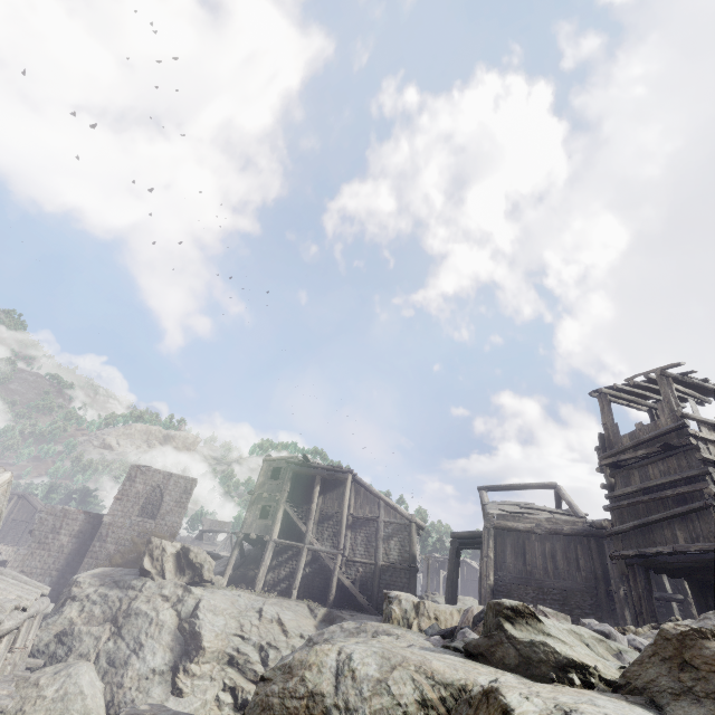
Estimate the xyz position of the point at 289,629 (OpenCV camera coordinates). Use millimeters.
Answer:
(-3418, 13756, 18078)

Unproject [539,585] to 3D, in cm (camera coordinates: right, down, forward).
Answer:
(879, 1106, 1731)

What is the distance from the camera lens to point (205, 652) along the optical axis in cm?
1582

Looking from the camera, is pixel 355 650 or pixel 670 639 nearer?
pixel 670 639

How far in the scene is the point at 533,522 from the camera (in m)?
19.1

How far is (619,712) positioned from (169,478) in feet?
126

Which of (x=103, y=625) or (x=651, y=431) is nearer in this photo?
(x=651, y=431)

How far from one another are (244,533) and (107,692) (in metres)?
10.2

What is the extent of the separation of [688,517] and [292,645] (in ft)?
57.2

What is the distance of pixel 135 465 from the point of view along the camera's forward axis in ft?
110

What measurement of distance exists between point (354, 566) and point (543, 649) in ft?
79.7

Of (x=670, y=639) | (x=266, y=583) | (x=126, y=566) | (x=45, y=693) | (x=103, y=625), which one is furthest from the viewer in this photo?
(x=126, y=566)

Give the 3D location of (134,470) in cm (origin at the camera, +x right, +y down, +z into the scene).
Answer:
(-2071, 1054, 3322)

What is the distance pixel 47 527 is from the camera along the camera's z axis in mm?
30000

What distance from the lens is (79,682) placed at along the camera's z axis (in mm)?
14281

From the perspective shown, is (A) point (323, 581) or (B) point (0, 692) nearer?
(B) point (0, 692)

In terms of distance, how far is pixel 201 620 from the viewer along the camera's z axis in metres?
16.9

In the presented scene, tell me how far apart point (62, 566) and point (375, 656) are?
125 ft

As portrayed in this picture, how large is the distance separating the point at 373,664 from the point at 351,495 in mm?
25661

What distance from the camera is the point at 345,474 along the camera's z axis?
88.0 feet

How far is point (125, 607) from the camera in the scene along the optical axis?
18.0 m

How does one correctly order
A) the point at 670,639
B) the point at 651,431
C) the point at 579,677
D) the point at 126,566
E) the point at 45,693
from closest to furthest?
1. the point at 670,639
2. the point at 579,677
3. the point at 651,431
4. the point at 45,693
5. the point at 126,566

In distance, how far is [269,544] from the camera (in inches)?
947
